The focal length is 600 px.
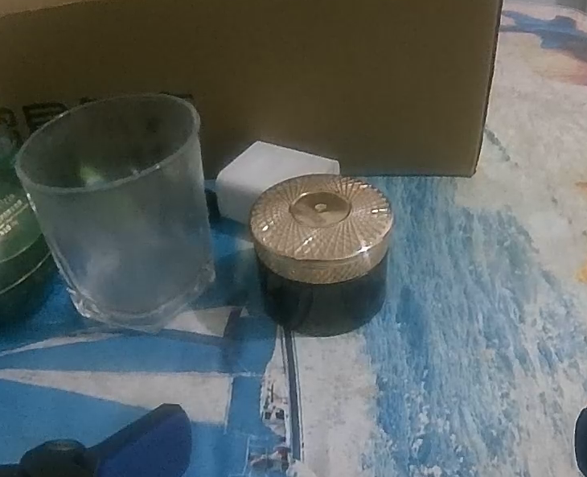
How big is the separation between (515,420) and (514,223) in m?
0.119

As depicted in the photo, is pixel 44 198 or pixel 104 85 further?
pixel 104 85

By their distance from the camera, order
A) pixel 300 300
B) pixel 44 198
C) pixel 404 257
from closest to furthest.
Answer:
pixel 44 198 → pixel 300 300 → pixel 404 257

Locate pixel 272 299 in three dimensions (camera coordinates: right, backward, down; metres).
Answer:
(-0.008, -0.231, 0.024)

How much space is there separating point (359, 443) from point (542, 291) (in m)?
0.110

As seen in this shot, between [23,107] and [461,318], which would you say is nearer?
[461,318]

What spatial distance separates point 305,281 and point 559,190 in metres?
0.169

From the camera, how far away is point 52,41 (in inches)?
10.28

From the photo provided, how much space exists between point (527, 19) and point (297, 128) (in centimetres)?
36.9

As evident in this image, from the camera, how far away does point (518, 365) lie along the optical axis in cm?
21.0

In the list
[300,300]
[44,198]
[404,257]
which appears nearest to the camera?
[44,198]

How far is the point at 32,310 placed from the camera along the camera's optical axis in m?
0.238

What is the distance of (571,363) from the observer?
20.8 cm

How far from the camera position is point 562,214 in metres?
0.284

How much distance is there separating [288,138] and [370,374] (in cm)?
13.8

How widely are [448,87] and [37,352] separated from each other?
0.729 feet

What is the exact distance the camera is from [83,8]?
25.1 centimetres

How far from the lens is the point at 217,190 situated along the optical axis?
11.01 inches

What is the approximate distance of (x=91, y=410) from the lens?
20.2 cm

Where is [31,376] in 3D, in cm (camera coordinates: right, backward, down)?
(-10.5, -21.4, 5.2)

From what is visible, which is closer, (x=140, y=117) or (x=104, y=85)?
(x=140, y=117)

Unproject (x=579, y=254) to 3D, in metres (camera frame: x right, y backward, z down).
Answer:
(0.135, -0.258, 0.007)

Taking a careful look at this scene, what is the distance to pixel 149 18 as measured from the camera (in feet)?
0.836
